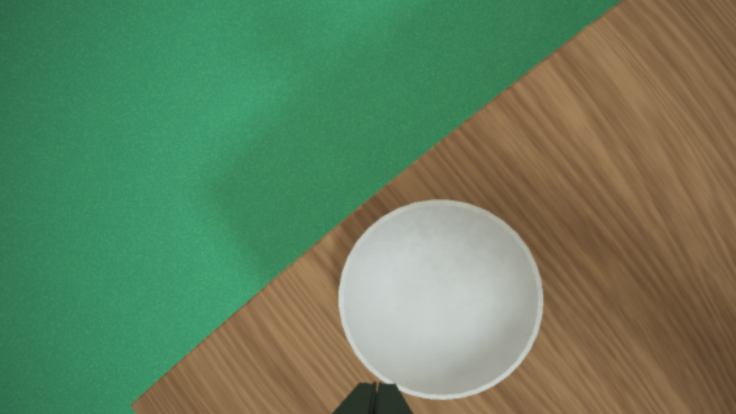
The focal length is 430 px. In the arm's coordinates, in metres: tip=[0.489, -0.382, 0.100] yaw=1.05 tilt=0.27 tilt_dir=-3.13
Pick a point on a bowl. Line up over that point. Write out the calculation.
Bowl: at (440, 300)
Going straight down, the gripper lands at: (430, 296)
Offset right in the picture ≈ 0.007 m
Offset up in the picture ≈ -0.002 m
Picture right, in the arm's axes = (cos(yaw), sin(yaw)) = (cos(1.05), sin(1.05)) = (0.498, 0.867)
Picture up, in the arm's axes = (-sin(yaw), cos(yaw)) = (-0.867, 0.498)
Move = offset right * picture right + offset up * picture up = 0.007 * (0.498, 0.867) + (-0.002) * (-0.867, 0.498) = (0.005, 0.005) m
Target = tip + move = (0.489, -0.382) + (0.005, 0.005) = (0.494, -0.377) m
Length of the move = sqrt(0.005^2 + 0.005^2) = 0.007 m
Lined up already (within 0.02 m)? 0.007 < 0.02, so yes
